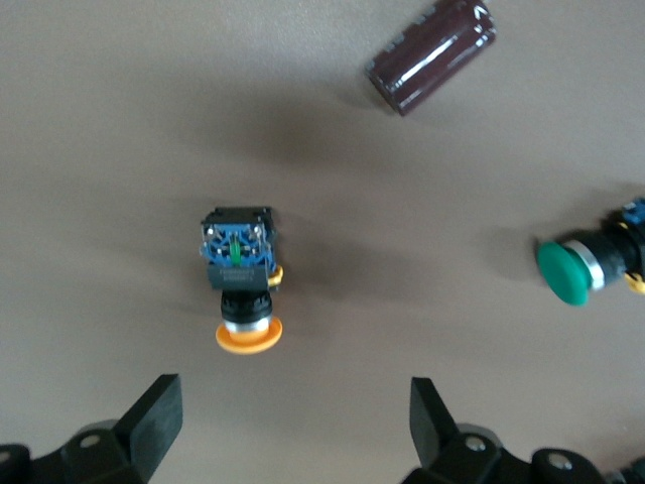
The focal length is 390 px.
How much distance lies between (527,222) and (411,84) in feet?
0.362

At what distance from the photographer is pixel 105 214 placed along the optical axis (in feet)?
0.731

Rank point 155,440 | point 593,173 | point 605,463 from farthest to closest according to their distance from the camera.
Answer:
point 605,463, point 593,173, point 155,440

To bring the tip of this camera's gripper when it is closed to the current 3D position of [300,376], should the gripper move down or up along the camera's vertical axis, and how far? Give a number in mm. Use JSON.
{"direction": "down", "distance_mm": 33}

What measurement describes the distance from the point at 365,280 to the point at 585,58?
16.1 centimetres

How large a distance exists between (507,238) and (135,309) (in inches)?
9.22

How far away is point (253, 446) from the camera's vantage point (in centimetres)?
30.0

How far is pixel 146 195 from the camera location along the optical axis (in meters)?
0.218

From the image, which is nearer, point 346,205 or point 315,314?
point 346,205

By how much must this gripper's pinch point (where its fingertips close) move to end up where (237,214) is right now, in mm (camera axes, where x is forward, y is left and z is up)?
(48, 37, 76)

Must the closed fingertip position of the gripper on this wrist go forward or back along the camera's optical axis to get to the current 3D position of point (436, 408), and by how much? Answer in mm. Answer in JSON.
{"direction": "back", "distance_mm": 41}

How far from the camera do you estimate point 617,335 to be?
0.839 ft

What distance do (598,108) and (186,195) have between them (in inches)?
8.76

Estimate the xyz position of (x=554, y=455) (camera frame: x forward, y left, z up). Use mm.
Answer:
(97, -58, -53)

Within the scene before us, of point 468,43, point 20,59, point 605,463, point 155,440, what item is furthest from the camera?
point 605,463

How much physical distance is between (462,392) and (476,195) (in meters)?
0.147

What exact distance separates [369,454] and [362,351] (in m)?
0.102

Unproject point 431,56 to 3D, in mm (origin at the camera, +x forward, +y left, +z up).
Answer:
(167, -46, 80)

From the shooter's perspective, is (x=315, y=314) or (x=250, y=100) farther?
(x=315, y=314)

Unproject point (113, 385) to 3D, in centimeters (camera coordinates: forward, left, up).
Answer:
(27.6, 15.1, -10.1)

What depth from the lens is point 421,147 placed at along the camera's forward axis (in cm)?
20.6

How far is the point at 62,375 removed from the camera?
27.2cm

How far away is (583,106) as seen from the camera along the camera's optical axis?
0.648 ft

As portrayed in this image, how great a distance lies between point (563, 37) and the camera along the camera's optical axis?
0.185m

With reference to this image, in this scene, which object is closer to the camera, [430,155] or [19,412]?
[430,155]

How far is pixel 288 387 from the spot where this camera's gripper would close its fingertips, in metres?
0.120

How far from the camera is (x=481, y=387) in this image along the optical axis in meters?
0.274
